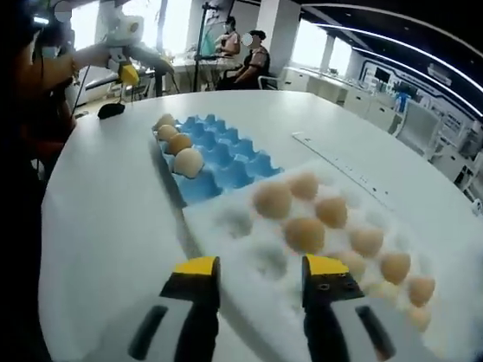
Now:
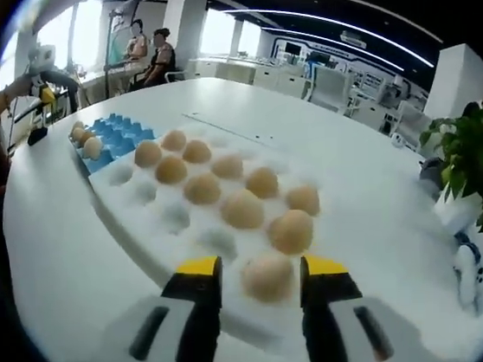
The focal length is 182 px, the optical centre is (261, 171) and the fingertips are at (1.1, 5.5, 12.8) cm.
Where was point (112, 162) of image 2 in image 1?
[217, 194]
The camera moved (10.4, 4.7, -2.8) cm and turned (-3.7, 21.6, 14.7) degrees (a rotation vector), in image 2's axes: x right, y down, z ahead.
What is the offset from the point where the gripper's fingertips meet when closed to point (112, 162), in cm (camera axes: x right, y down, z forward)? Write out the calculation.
Match in image 1: (217, 194)
Lens distortion: too large to triangulate
Depth by eye ≈ 19.2 cm
Right of the camera ≈ -21.0 cm
Down from the camera ≈ -1.3 cm
Offset = (right, down, depth) - fingertips = (-21.0, -1.3, 19.2) - (1.1, 5.5, 12.8) = (-22.1, -6.8, 6.4) cm
Would the fingertips close on that exact spot? no
